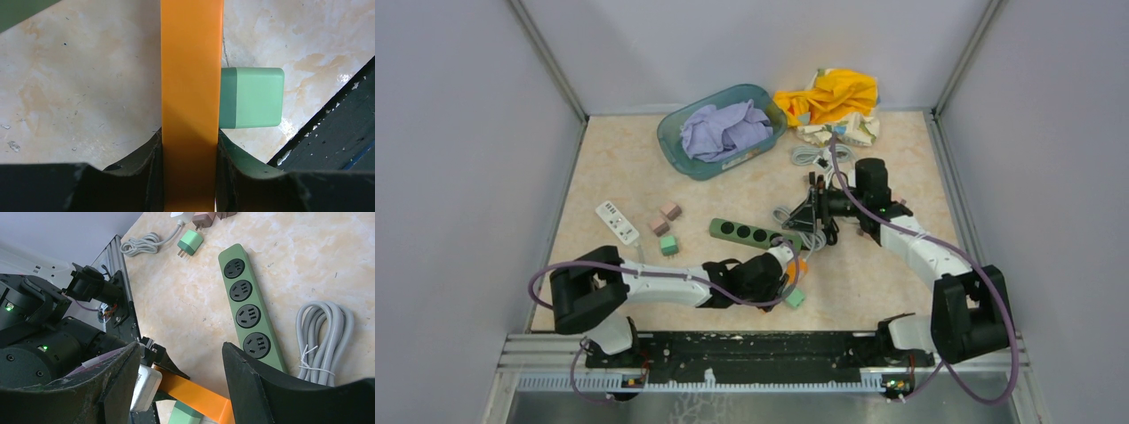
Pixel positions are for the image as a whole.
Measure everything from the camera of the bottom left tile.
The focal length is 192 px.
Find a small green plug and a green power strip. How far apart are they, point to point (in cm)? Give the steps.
Small green plug: at (190, 242), depth ≈ 41.0 cm
Green power strip: at (250, 313), depth ≈ 27.3 cm
Difference across the image ≈ 17.9 cm
Depth difference = 41.0 − 27.3 = 13.7 cm
Straight-line distance = √(difference across the image² + depth difference²) = √(17.9² + 13.7²) = 22.5 cm
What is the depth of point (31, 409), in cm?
4.6
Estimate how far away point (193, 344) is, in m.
0.356
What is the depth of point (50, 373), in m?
0.168
